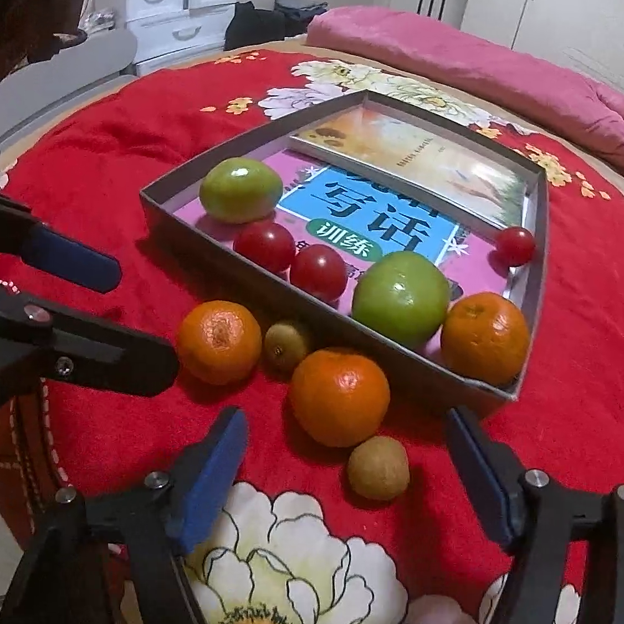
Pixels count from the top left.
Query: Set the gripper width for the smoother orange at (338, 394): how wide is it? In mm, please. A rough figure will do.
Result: 39 mm
